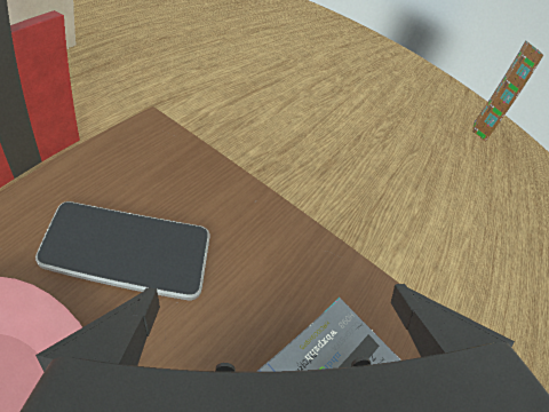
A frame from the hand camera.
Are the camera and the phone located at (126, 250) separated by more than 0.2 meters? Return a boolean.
true

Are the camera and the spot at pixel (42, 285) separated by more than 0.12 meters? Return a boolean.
true

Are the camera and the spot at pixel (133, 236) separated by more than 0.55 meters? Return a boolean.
false

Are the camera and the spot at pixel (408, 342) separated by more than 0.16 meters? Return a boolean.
true

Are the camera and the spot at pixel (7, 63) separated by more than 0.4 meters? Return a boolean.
true

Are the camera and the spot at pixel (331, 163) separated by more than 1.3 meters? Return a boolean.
true

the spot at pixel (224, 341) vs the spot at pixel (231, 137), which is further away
the spot at pixel (231, 137)

